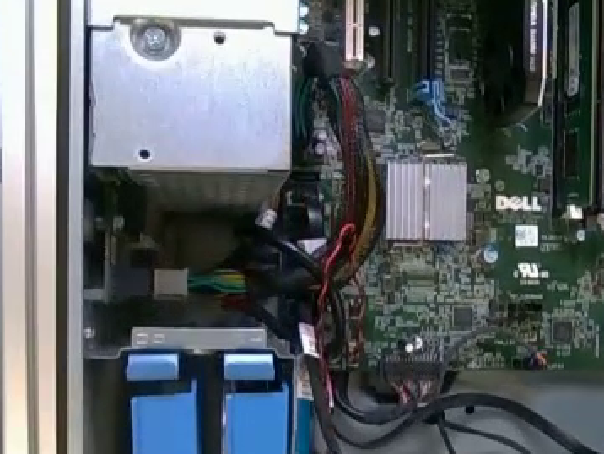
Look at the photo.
Question: At what distance from the camera does the spot at pixel <29, 216> appear?
Answer: 363 mm

Question: Estimate depth: the spot at pixel <447, 115>.
Answer: 373 mm

Question: If I'm looking through this camera, how far away is the spot at pixel <17, 66>?
Answer: 370 mm

Question: What's the distance from my viewpoint to the spot at pixel <429, 392>?
Answer: 358 mm

